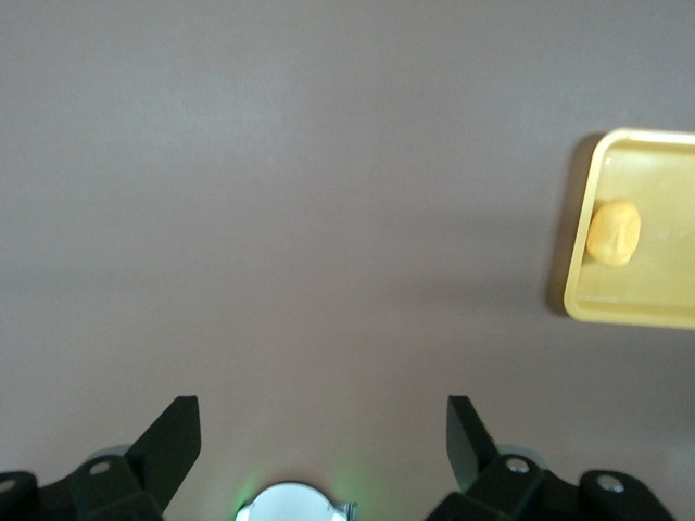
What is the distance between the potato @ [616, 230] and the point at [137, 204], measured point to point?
About 65.8 centimetres

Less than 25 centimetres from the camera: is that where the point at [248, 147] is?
No

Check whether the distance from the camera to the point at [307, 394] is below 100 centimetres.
Yes

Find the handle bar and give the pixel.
Not visible

